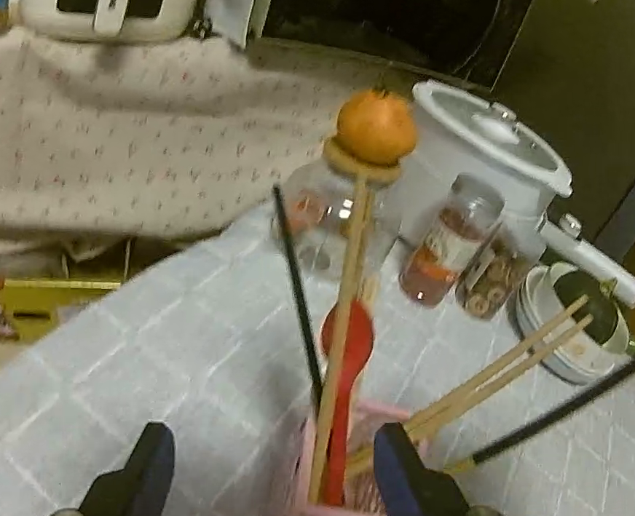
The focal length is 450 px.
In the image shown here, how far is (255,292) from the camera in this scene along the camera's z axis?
42.3 centimetres

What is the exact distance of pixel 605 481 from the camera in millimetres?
383

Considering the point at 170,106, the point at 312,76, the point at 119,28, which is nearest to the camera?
the point at 119,28

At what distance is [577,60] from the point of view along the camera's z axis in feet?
2.325

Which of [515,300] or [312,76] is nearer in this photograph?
[515,300]

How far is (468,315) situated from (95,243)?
516 mm

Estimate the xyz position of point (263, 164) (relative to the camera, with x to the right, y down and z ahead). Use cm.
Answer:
(-7.7, -14.1, 65.4)

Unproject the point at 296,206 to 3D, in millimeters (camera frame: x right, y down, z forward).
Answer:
(-22, -53, 459)

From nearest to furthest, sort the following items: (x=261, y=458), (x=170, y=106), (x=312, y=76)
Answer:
(x=261, y=458) → (x=170, y=106) → (x=312, y=76)

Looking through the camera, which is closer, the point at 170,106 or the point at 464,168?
the point at 464,168

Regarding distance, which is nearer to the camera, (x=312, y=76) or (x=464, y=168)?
(x=464, y=168)

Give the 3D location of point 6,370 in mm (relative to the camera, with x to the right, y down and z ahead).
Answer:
(-237, 80, 275)

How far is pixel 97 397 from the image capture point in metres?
0.290

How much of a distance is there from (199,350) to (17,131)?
14.32 inches

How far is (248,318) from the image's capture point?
396 millimetres

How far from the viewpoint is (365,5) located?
508 millimetres

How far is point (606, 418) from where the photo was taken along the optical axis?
1.512 ft

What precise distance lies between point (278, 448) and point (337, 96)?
1.676 feet

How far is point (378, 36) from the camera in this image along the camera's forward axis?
21.68 inches

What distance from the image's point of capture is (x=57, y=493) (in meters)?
0.227

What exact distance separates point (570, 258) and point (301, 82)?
439 millimetres

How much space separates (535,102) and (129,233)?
2.619 feet

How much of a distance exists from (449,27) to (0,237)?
2.267 feet
